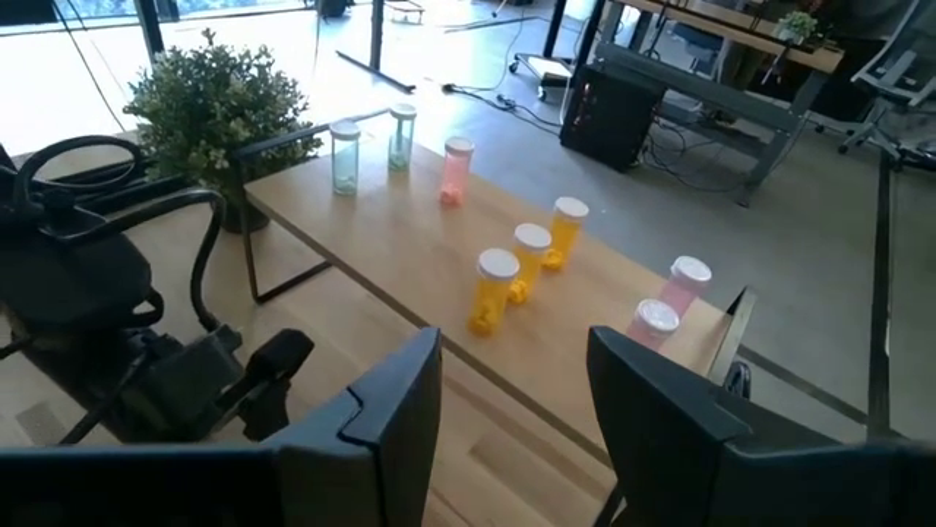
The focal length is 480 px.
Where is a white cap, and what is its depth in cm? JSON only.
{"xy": [499, 264], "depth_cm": 30.4}
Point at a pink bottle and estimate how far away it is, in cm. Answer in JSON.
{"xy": [654, 324], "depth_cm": 29.1}
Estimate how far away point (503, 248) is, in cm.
42.0
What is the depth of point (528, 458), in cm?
43.4
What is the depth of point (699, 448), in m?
0.064
